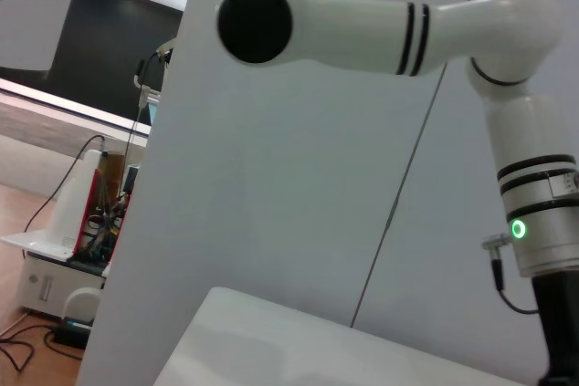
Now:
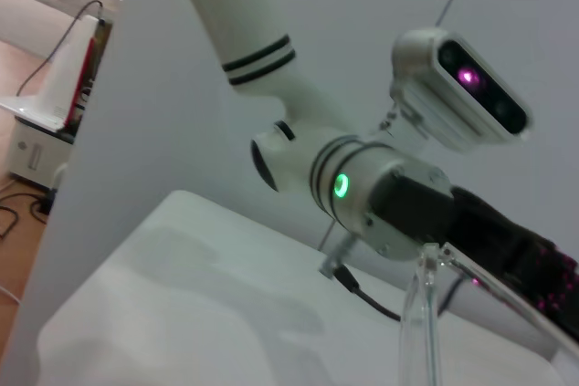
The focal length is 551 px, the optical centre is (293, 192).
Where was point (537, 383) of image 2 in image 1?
out of view
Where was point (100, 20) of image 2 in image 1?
[103, 152]
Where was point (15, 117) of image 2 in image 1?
[26, 252]
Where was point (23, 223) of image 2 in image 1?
[38, 354]
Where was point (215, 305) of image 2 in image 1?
[276, 380]
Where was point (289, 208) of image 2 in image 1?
[318, 292]
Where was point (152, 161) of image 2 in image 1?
[187, 264]
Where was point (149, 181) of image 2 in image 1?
[185, 283]
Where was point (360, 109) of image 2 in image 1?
[371, 193]
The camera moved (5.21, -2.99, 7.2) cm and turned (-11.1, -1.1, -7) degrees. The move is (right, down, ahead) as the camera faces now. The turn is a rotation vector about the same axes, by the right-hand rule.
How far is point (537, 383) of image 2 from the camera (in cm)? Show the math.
In image 1: out of view, so can't triangulate
Estimated depth ≈ 70.0 cm
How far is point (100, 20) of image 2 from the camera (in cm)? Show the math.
In image 1: (103, 152)
Lens distortion: small
Without the rotation = (103, 152) rotated by (11.1, 1.1, 7) degrees = (121, 19)
Disparity in x = 121 − 100 = 21 px
Pixels from centre = 121 − 293 = -172 px
Depth = (focal length × move right − pixels from centre × move ahead) / disparity = (551 × 5.21 − (-172) × 7.2) / 21 = (2870.71 − (-1238.4)) / 21 = 4109.11 / 21 = 195.7 cm
